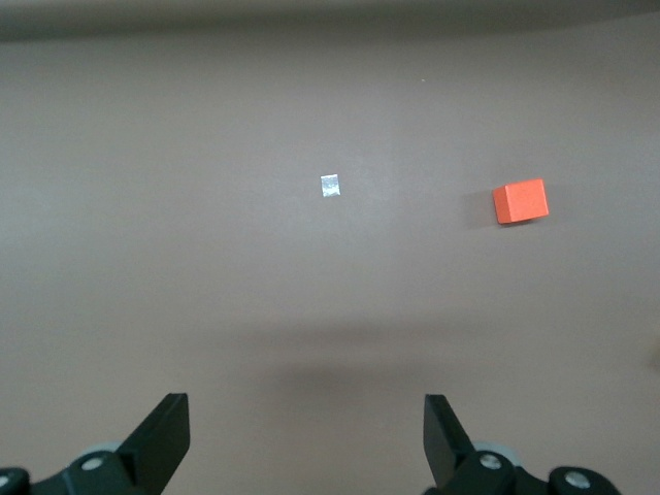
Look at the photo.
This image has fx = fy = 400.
the orange block at [520, 200] camera depth:
518 mm.
the surface at [375, 213] distance from lens:
564 mm.
sensor-to-surface at [74, 116] distance:
574 mm.
